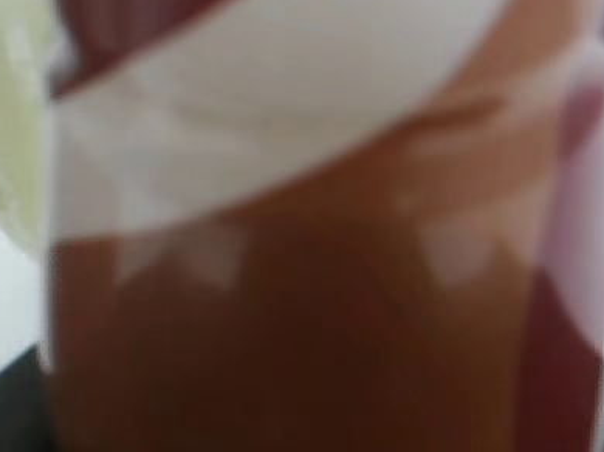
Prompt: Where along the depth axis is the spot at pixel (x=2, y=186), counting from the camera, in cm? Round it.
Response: 15

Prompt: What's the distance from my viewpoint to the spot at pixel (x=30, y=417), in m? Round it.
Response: 0.08

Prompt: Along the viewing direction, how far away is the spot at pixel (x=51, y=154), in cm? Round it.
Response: 14

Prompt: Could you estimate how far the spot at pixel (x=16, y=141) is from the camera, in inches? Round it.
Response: 5

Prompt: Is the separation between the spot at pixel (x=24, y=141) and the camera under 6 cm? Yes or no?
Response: No

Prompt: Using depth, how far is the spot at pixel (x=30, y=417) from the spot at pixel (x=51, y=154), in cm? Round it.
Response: 7

